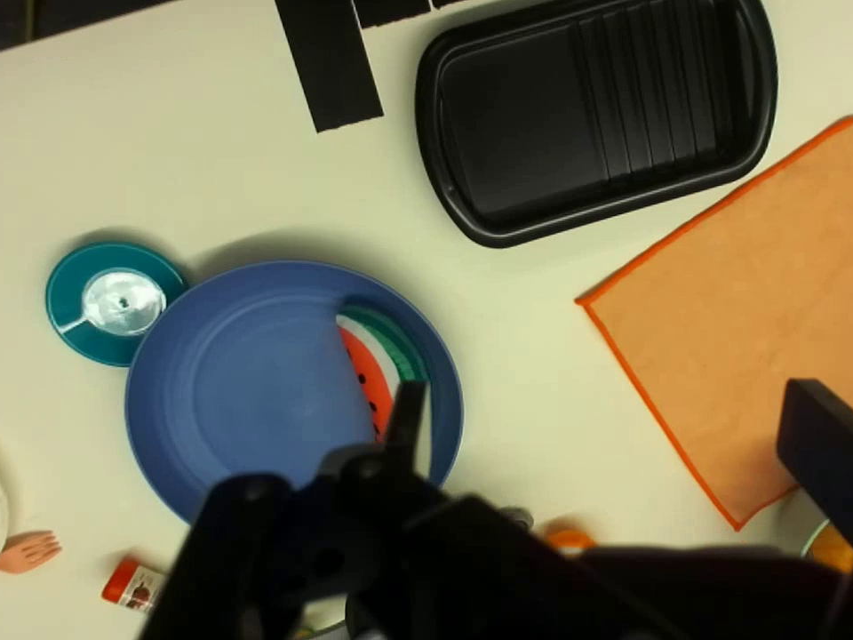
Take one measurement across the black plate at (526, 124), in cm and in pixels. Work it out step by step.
Real size ≈ 25.6 cm
Edge pixels: (420, 154), (775, 51)
Apparent size = sqrt((775 - 420)^2 + (154 - 51)^2) = 370 px
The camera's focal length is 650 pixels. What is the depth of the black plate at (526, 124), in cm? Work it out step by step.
Depth = focal length * real size / apparent size = 650 * 25.6 / 370 = 45.0 cm
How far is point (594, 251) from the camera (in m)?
0.516
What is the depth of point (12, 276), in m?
0.476
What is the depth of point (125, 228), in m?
0.474
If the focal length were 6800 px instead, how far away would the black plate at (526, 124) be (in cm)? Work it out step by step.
Depth = focal length * real size / apparent size = 6800 * 25.6 / 370 = 470.5 cm
